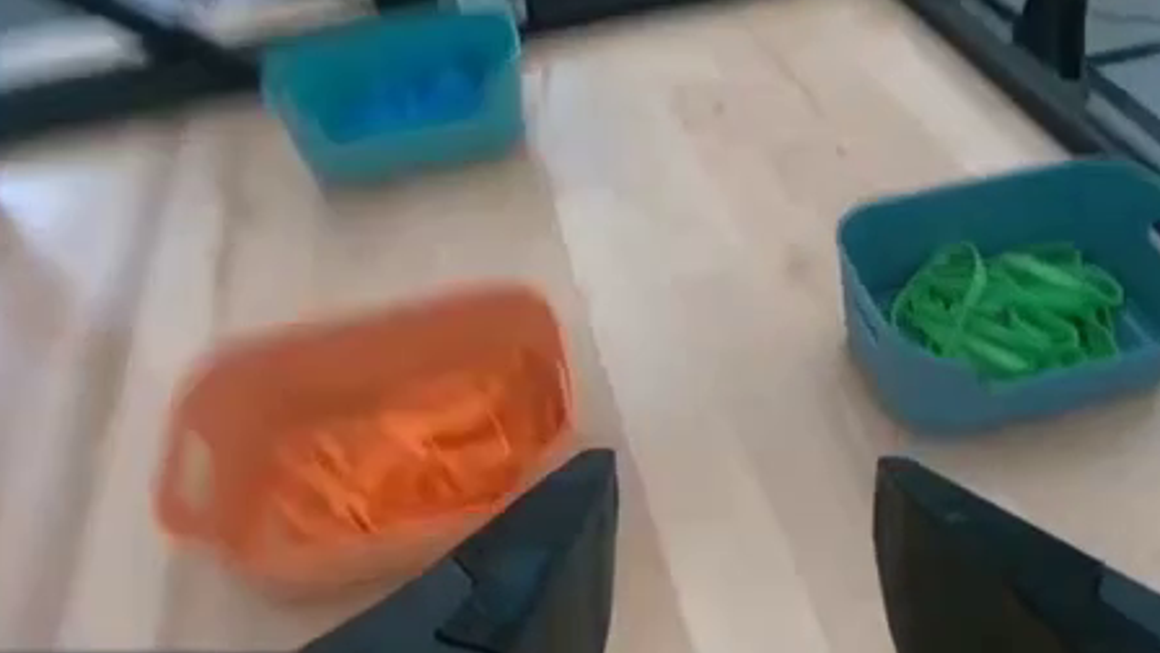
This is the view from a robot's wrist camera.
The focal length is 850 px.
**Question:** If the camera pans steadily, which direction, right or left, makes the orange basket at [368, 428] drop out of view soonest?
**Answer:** right

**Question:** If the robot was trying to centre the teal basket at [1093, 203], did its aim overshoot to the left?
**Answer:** yes

